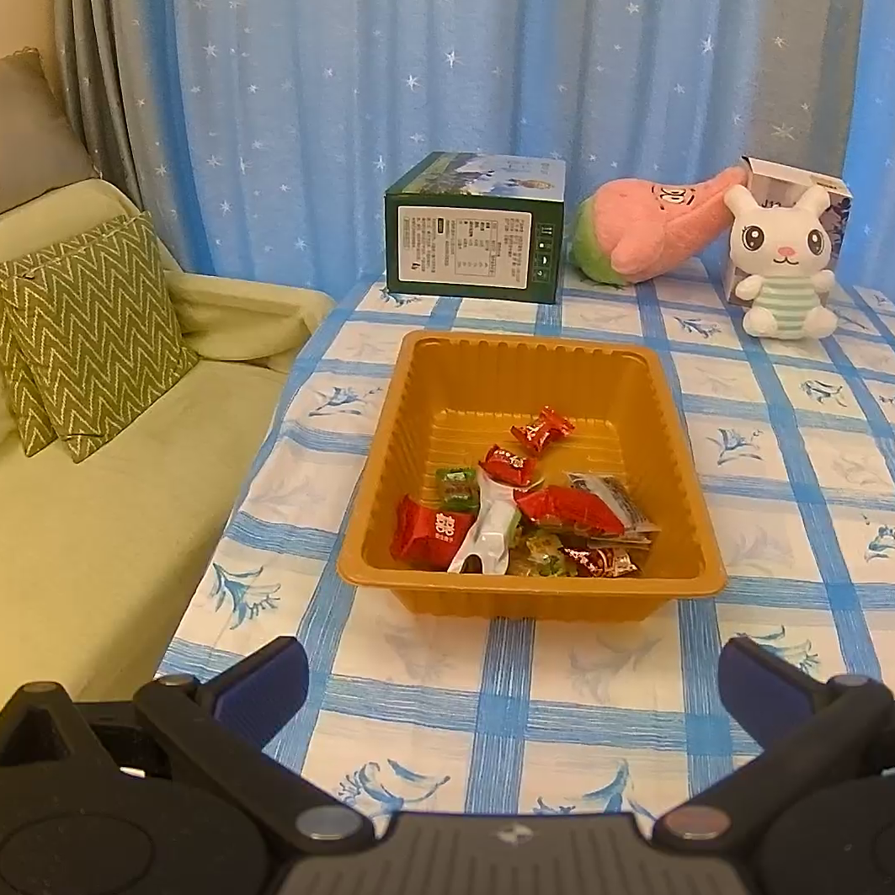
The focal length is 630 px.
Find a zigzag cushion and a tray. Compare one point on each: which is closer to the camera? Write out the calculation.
Zigzag cushion: at (93, 321), depth ~ 95.3 cm
Tray: at (457, 389), depth ~ 53.8 cm
Depths: 53.8 < 95.3
Answer: tray
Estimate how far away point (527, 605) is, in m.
0.372
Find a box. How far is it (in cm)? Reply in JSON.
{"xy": [471, 226], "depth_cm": 66.5}
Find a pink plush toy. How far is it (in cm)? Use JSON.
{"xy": [636, 229], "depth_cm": 70.5}
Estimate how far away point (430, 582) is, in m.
0.326
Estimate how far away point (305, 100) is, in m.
1.003
